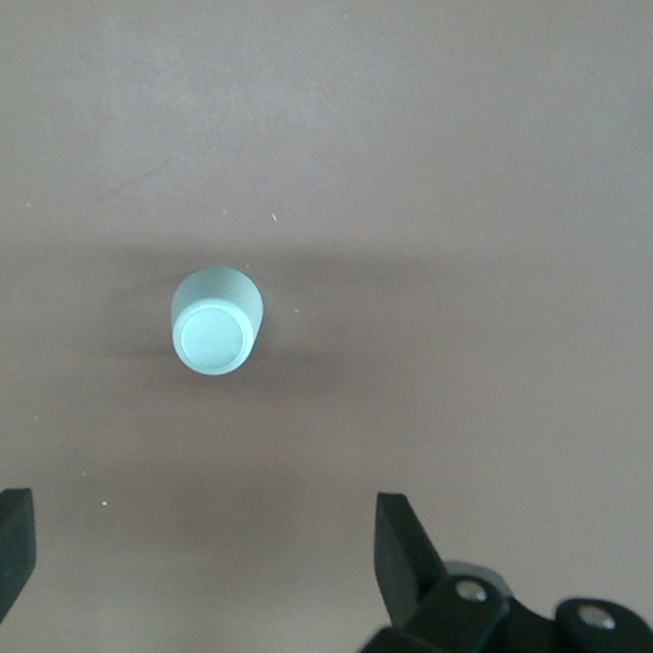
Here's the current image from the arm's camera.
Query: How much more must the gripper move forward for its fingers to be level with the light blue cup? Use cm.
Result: 23.9cm.
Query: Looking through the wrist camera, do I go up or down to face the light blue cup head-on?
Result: Up.
